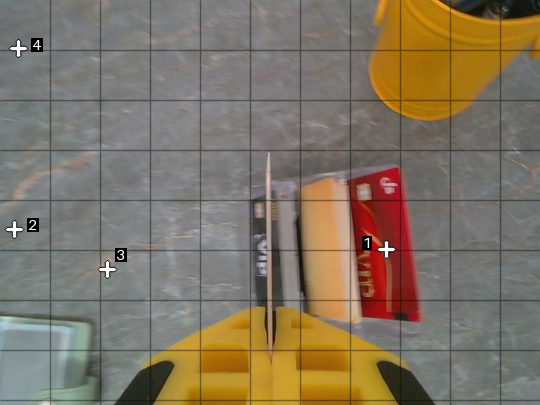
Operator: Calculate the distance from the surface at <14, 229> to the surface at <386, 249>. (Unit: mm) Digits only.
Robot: 321
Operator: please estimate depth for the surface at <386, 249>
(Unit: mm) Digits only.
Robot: 199
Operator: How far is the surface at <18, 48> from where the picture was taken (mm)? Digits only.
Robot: 332
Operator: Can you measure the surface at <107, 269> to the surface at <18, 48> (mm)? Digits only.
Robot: 248
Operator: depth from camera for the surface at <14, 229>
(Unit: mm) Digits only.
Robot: 299
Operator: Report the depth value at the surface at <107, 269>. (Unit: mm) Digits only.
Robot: 281
